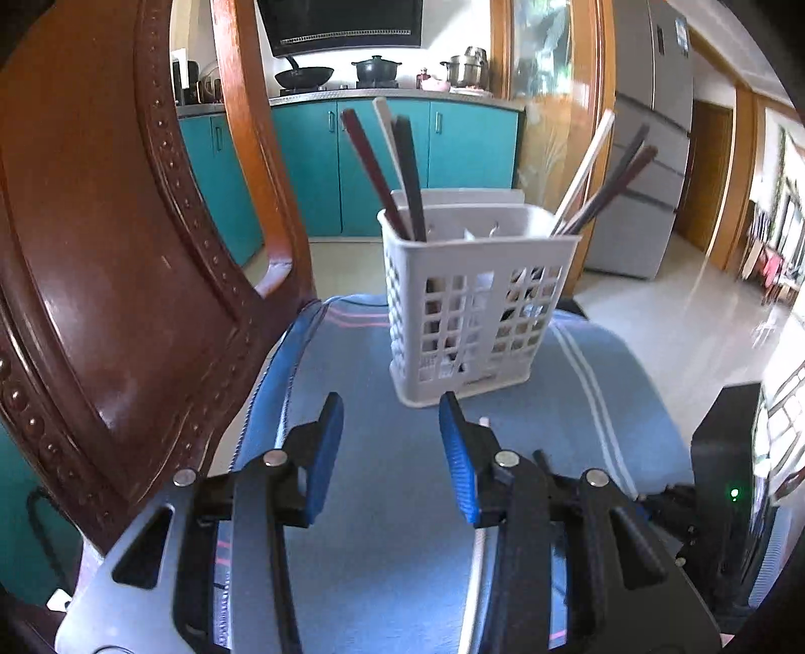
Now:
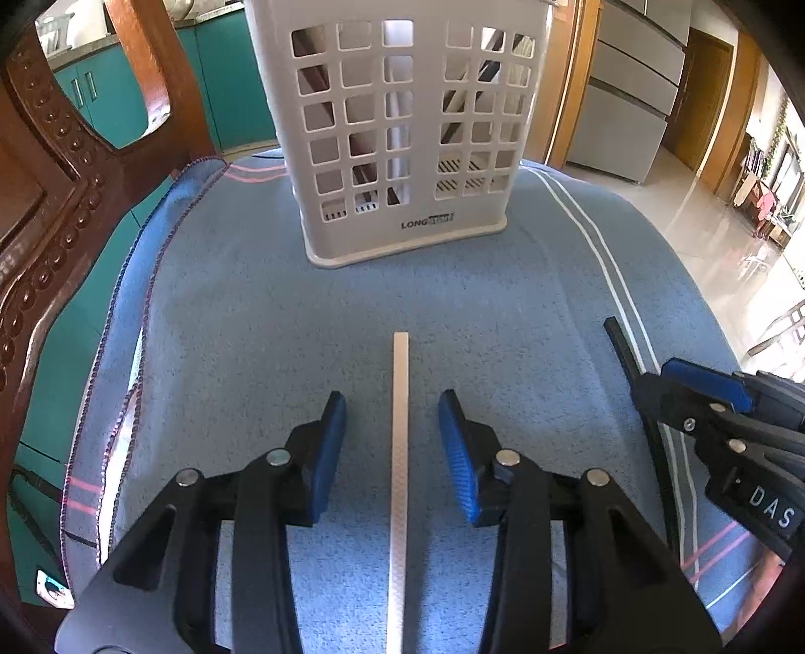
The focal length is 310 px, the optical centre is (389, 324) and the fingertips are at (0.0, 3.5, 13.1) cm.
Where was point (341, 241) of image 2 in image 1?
[425, 392]
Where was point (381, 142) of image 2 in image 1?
[461, 340]
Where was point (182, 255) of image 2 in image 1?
[304, 388]
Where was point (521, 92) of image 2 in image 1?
[548, 301]
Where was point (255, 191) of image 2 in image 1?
[350, 335]
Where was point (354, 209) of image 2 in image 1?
[438, 375]
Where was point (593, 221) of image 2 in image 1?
[592, 369]
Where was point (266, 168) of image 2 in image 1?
[356, 314]
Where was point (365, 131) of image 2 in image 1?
[455, 335]
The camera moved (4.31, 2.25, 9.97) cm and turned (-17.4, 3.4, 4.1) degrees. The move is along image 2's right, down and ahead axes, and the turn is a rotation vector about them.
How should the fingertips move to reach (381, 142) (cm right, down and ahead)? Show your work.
Same point in image 1: (461, 340)
Lens distortion: too large to triangulate
Depth by eye ≈ 12.2 cm
Right of the camera ≈ -0.4 cm
Down from the camera ≈ -8.2 cm
From the fingertips = (right, down, depth) - fingertips = (-0.4, -8.2, 12.2) - (0.0, 3.5, 13.1) = (-0.4, -11.7, -0.9) cm
Between the fingers? no
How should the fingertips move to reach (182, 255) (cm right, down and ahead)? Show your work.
Same point in image 1: (304, 388)
Lens distortion: too large to triangulate
Depth by eye ≈ 15.9 cm
Right of the camera ≈ -13.0 cm
Down from the camera ≈ -4.3 cm
From the fingertips = (right, down, depth) - fingertips = (-13.0, -4.3, 15.9) - (0.0, 3.5, 13.1) = (-13.0, -7.8, 2.8) cm
Between the fingers? no
